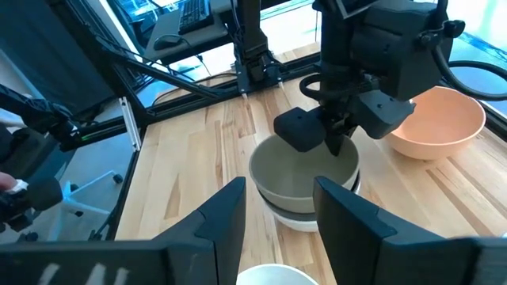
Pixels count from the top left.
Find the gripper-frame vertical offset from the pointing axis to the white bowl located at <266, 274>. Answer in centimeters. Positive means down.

20.9

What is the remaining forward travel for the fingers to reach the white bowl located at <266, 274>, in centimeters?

14.5

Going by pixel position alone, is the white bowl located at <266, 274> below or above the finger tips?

below

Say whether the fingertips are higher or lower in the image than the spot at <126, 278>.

higher

